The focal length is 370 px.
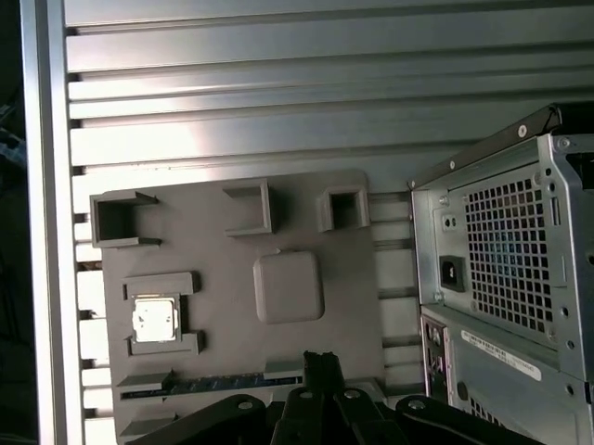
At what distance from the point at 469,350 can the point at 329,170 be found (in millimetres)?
168

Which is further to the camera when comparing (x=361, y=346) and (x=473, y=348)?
(x=361, y=346)

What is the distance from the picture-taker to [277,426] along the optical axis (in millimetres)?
89

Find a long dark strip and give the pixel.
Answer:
(223, 382)

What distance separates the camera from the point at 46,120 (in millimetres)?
305

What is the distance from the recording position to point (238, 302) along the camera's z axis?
293mm

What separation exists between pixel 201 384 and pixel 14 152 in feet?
3.943

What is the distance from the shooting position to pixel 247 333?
0.293m

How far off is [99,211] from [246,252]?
0.362ft

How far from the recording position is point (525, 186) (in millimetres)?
176

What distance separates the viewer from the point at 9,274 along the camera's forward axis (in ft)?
3.611

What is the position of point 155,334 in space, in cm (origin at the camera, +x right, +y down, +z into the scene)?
(-10.8, 8.2, 27.9)

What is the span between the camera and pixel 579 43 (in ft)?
1.025

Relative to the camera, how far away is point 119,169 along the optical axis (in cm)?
30.5

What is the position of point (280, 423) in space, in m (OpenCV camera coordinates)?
(-0.004, 0.049, 0.091)

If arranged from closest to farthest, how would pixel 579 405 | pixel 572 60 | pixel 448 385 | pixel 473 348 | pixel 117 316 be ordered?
pixel 579 405 → pixel 473 348 → pixel 448 385 → pixel 117 316 → pixel 572 60

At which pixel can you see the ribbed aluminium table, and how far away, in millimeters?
[278, 111], 308 millimeters

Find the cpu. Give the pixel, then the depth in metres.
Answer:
(155,318), 0.279 metres

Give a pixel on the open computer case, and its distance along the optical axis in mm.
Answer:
[501,278], 205 mm

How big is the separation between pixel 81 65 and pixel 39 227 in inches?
5.54

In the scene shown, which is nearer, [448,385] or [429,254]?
[448,385]
